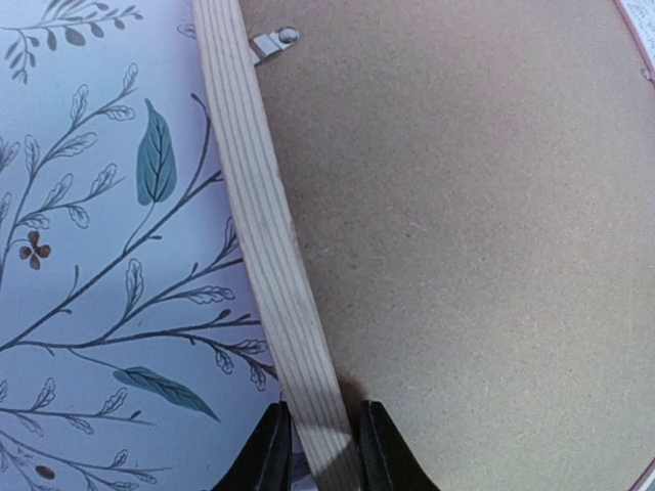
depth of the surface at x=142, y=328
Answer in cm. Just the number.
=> 9.2
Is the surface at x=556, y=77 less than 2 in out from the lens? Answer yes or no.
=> No
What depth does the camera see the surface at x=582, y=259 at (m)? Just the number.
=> 0.121
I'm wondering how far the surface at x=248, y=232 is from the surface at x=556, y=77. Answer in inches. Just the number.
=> 6.2
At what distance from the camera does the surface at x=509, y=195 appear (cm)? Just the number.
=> 11.5
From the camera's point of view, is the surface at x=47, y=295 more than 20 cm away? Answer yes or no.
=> No
